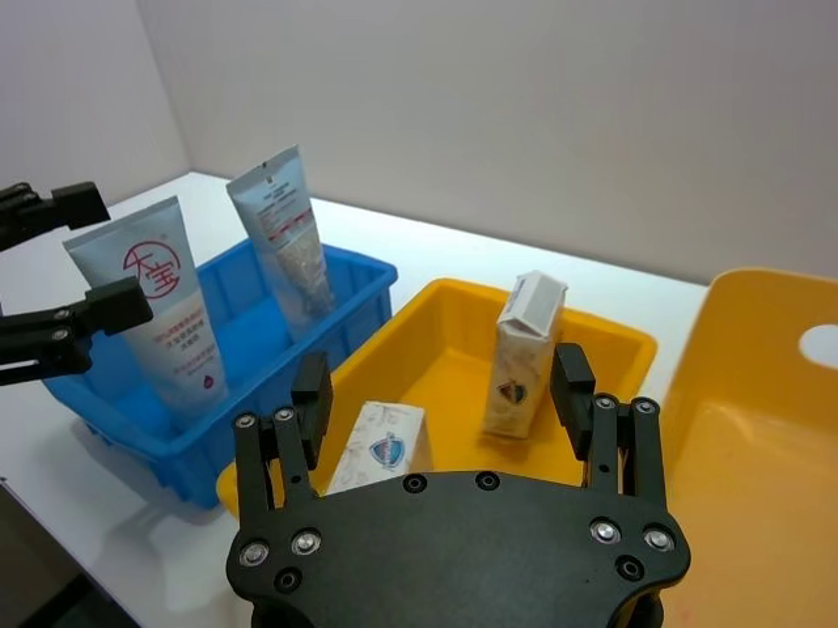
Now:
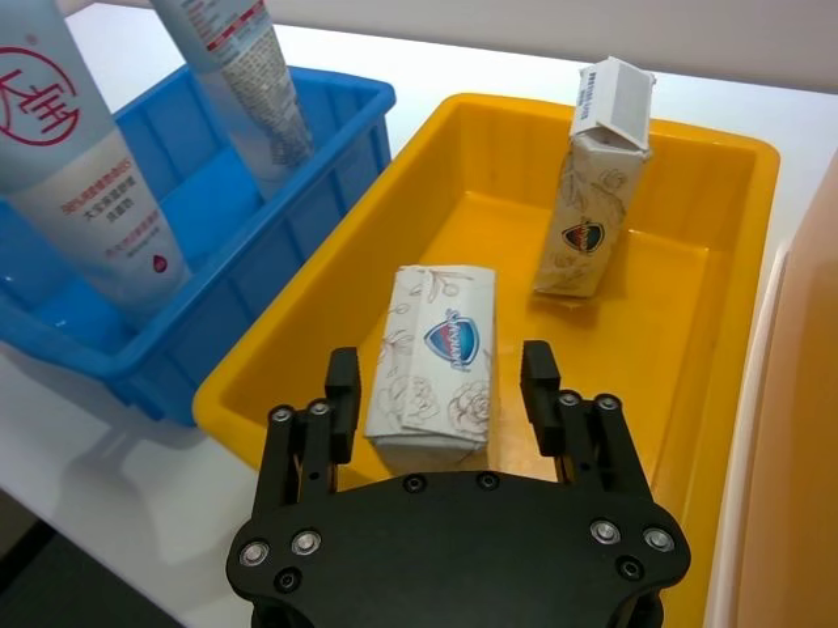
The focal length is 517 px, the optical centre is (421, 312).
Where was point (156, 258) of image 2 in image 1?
[206, 377]
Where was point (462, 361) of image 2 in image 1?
[390, 465]
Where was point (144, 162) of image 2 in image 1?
[210, 306]
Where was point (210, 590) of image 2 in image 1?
out of view
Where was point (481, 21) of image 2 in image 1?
[478, 216]
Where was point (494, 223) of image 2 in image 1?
[463, 373]
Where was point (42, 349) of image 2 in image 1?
[120, 435]
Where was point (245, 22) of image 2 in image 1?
[297, 223]
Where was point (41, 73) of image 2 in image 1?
[163, 255]
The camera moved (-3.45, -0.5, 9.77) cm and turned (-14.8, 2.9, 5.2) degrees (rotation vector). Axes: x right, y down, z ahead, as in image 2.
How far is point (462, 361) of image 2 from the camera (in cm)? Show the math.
Same point in image 1: (390, 465)
Lens distortion: small
Without the rotation = (390, 465) rotated by (14.8, -2.9, -5.2) degrees = (373, 331)
Disparity in x = 373 - 462 = -89 px
Pixels from centre = 373 - 421 = -48 px
Depth = (focal length * move right - pixels from centre * move ahead) / disparity = (517 * (-3.45) - (-48) * 9.77) / (-89) = (-1783.65 - (-468.96)) / (-89) = -1314.69 / (-89) = 14.8 cm
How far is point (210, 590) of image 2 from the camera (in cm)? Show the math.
Same point in image 1: out of view, so can't triangulate
Depth ≈ 22.0 cm
